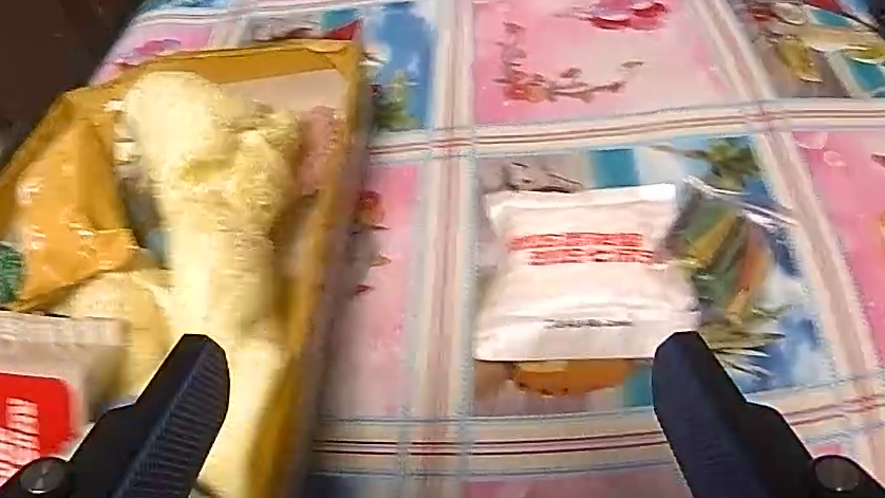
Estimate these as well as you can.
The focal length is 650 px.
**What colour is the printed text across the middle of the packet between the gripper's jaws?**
The printed text is red.

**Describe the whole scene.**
A gripper with two dark jaws is held over a surface covered by a colourful checked cloth with floral and fruit designs. A small printed packet lies on the cloth between the jaws. On the left is an open yellow-orange container holding a pale yellow lumpy item and some other packages.

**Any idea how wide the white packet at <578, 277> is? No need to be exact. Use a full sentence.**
To fit around the white packet at <578, 277>, the fingers should spread 7 cm.

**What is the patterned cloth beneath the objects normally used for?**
It is normally used to cover and protect a table.

